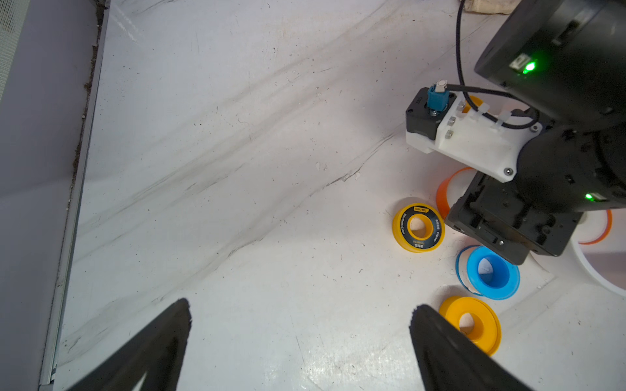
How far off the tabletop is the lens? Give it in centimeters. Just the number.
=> 28.7
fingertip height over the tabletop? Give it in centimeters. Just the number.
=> 18.3
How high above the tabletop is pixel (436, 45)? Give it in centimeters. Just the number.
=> 0.0
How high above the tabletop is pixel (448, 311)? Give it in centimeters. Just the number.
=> 1.9
